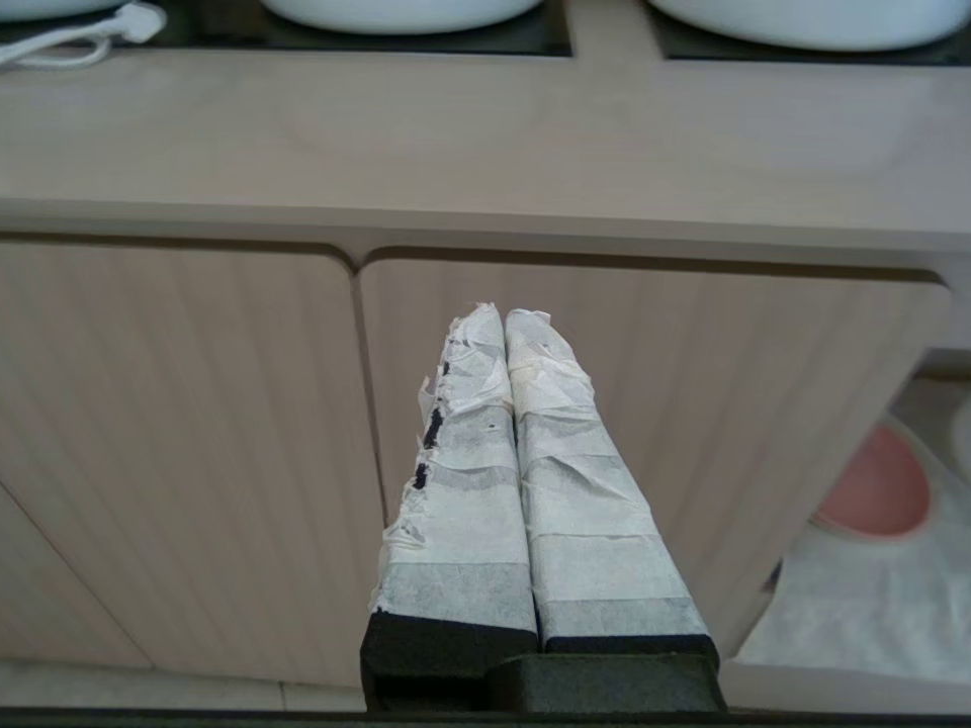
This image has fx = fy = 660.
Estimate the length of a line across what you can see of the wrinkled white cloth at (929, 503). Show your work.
True size ~ 39.3 cm
Edge pixels: (914, 677), (941, 383)
Apparent size = sqrt((941 - 914)**2 + (677 - 383)**2) = 295 px
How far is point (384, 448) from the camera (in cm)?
59.3
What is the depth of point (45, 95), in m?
0.557
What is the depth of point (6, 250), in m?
0.465
